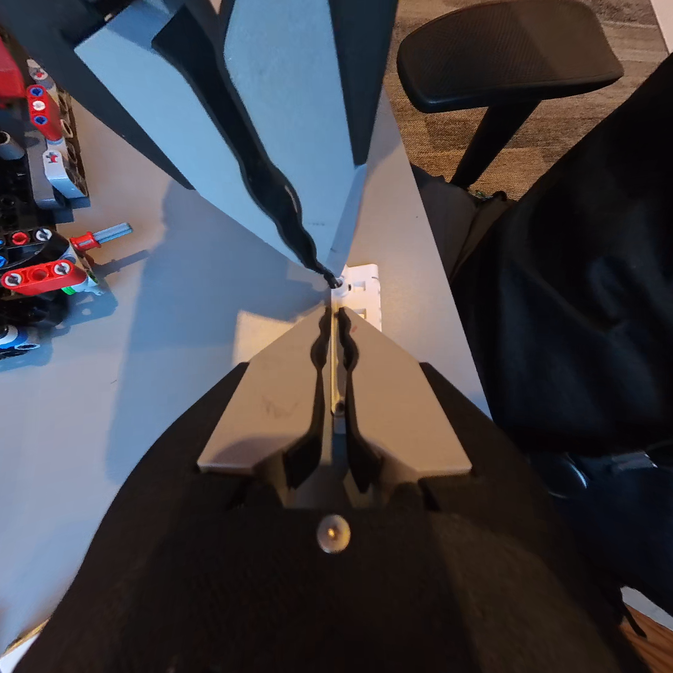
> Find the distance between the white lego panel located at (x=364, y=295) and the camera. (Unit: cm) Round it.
16
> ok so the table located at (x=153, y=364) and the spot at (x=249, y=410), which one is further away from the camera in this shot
table located at (x=153, y=364)
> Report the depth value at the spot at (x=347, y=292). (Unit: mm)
156
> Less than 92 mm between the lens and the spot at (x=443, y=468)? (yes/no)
yes
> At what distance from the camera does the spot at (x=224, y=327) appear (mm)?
144
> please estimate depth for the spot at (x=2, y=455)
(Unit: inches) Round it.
5
